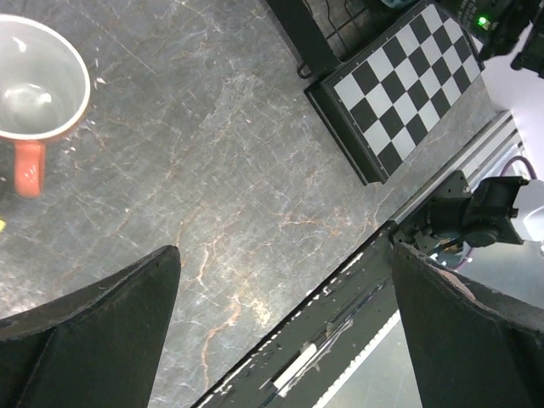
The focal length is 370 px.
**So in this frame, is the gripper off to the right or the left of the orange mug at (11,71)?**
Right.

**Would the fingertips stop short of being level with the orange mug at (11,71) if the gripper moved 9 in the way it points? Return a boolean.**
False

